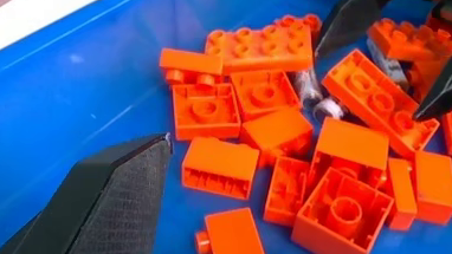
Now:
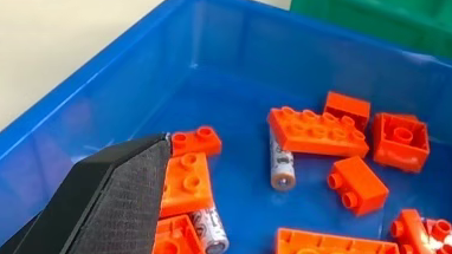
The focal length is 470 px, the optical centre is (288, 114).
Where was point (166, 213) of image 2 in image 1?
[269, 66]
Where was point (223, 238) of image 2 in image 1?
[318, 94]
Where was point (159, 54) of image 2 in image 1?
out of view
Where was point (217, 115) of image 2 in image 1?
[325, 11]
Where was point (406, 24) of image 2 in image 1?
out of view
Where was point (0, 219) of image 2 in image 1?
[140, 38]
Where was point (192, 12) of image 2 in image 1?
out of view
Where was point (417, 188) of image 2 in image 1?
out of view
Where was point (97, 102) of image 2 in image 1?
out of view
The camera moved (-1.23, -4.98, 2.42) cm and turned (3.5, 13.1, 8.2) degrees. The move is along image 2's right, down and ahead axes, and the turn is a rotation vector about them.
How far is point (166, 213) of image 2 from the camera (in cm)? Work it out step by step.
Same point in image 1: (269, 66)
Lens distortion: small
With the camera's turn undone = (269, 66) rotated by (-3.5, -13.1, -8.2) degrees = (154, 105)
Shift in y = 105 - 213 = -108 px
Pixels from centre = 105 - 114 = -9 px
Depth = (focal length · move down - pixels from centre · move ahead) / shift = (470 · (-4.98) - (-9) · 2.42) / (-108) = (-2340.6 - (-21.78)) / (-108) = -2318.82 / (-108) = 21.5 cm
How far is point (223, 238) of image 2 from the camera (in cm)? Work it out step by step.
Same point in image 1: (318, 94)
Lens distortion: small
With the camera's turn undone = (318, 94) rotated by (-3.5, -13.1, -8.2) degrees = (209, 126)
Shift in y = 126 - 238 = -112 px
Pixels from centre = 126 - 114 = 12 px
Depth = (focal length · move down - pixels from centre · move ahead) / shift = (470 · (-4.98) - 12 · 2.42) / (-112) = (-2340.6 - 29.04) / (-112) = -2369.64 / (-112) = 21.2 cm
